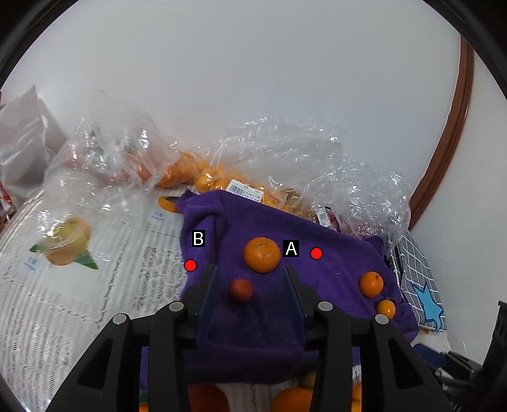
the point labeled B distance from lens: 0.167 m
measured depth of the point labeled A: 0.298 m
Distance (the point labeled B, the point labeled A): 0.208 m
